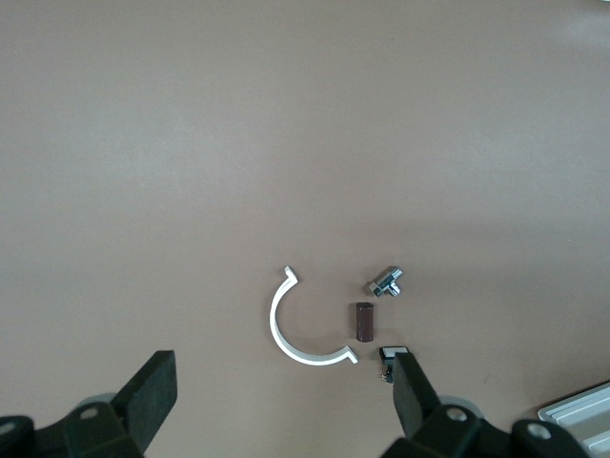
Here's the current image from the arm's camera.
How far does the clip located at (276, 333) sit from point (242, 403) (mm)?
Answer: 153 mm.
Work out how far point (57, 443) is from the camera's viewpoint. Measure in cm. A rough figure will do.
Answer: 10 cm.
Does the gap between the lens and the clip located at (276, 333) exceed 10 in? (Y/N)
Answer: Y.
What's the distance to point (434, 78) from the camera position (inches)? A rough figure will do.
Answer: 23 in.
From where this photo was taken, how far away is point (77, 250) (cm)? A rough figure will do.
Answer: 61 cm.
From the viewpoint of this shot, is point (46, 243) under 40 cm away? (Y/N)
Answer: N.
